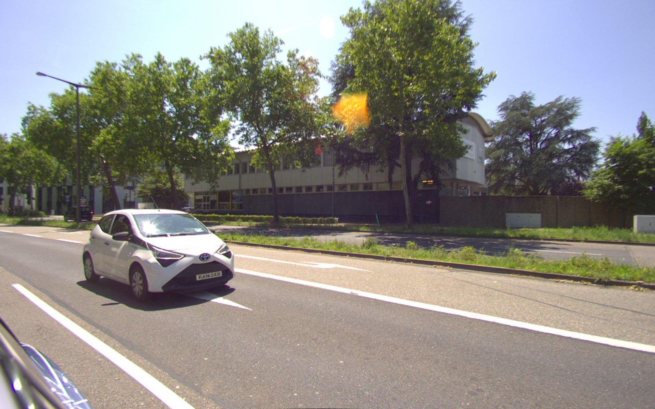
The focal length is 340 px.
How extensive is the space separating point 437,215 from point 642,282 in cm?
2284

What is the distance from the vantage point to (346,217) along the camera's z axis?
3430 cm

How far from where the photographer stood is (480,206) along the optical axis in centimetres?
2655

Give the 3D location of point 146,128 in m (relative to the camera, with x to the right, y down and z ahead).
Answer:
(-15.60, -6.46, 30.24)

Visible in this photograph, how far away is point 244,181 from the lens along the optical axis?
43503 mm

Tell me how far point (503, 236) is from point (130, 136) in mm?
27345

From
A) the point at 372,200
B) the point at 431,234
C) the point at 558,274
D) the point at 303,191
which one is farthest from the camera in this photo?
the point at 303,191

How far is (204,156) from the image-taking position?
32511 mm

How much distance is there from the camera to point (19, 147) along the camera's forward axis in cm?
5822

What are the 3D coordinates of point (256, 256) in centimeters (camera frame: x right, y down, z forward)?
(-206, 159, 1057)

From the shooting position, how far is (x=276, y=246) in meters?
12.2

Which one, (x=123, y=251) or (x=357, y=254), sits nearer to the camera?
(x=123, y=251)

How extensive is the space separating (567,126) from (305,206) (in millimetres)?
42133

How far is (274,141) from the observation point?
26052 mm

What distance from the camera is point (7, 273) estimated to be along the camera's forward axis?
7949 millimetres

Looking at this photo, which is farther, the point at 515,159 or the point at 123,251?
the point at 515,159

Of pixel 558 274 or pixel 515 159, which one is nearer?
pixel 558 274

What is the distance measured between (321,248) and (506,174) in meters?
43.0

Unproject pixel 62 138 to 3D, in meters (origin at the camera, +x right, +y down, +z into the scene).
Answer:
(-30.25, -7.32, 39.65)

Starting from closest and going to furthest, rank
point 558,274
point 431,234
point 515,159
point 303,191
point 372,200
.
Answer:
point 558,274 < point 431,234 < point 372,200 < point 303,191 < point 515,159

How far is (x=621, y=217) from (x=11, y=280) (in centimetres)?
3195

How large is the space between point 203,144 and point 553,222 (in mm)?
32275

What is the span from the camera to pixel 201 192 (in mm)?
49556
